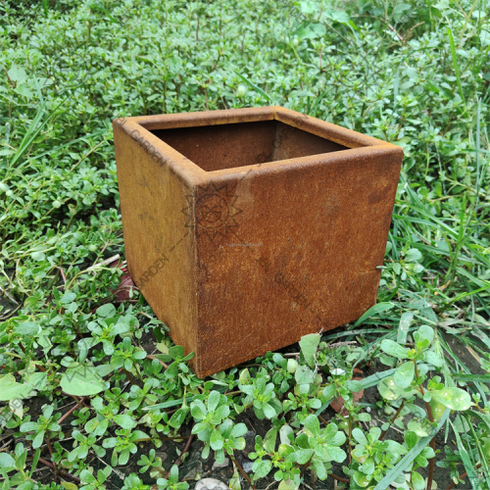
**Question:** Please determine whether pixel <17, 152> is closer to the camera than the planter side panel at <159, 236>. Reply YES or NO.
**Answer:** NO

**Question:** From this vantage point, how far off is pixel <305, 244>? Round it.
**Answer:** Approx. 25 in

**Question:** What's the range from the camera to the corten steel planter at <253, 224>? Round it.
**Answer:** Approx. 23 in

